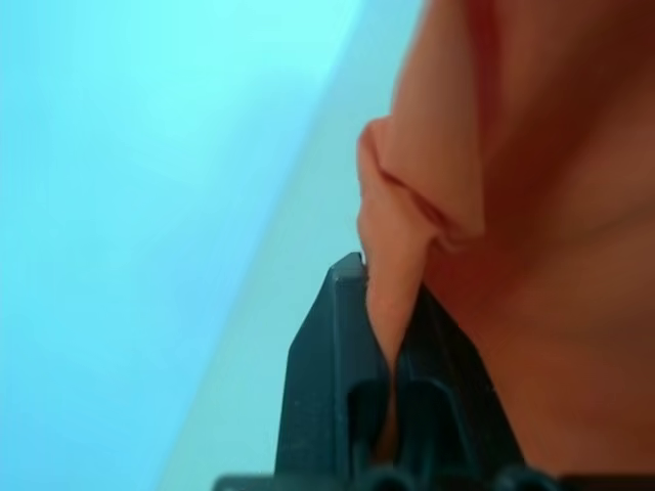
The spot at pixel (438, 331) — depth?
Depth: 2.6 inches.

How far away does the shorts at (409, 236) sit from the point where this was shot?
Maybe 2.6 inches.

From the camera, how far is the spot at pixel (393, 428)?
About 2.5 inches from the camera.

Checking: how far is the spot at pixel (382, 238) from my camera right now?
2.7 inches from the camera.

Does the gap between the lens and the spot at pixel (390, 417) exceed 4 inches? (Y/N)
N

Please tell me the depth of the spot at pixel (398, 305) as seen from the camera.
It's about 2.6 inches away.

